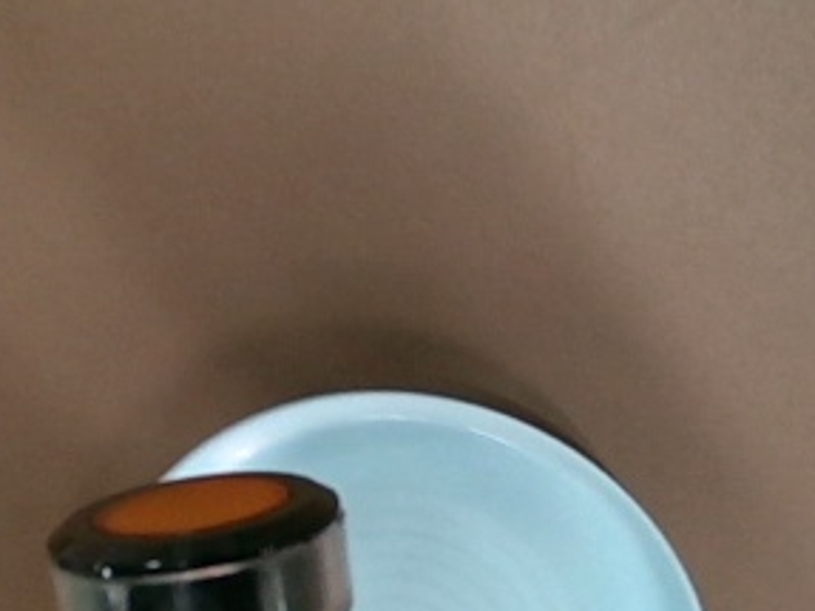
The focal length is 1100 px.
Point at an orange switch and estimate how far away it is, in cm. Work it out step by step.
Pixel: (203, 572)
Edge pixels: (58, 600), (348, 558)
Apparent span = √((348 - 58)² + (600 - 558)²) = 293 px
Real span ≈ 3.6 cm
Depth = focal length · real span / apparent span = 1100 · 3.6 / 293 = 13.5 cm
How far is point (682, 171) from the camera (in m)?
0.298
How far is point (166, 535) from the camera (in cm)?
13.5
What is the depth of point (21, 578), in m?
0.363
